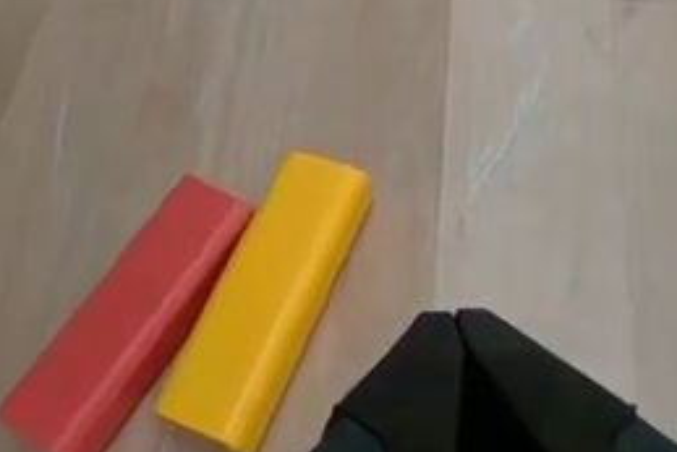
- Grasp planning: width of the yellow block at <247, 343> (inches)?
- 1.0in
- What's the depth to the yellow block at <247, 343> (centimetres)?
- 19.5cm
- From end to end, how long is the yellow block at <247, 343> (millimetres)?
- 73mm
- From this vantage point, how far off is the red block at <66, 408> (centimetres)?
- 19.6cm
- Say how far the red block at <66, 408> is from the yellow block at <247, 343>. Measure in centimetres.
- 4.5cm
